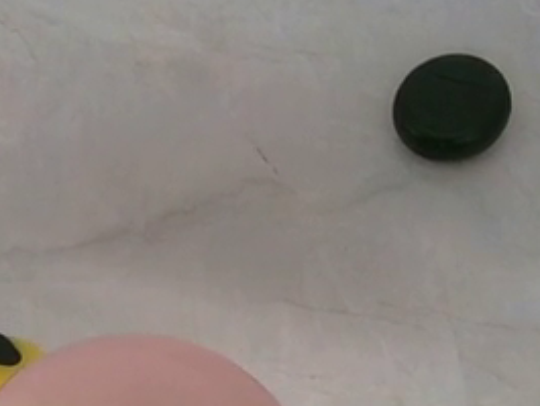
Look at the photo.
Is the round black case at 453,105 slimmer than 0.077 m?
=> yes
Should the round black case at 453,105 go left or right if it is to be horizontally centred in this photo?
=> left
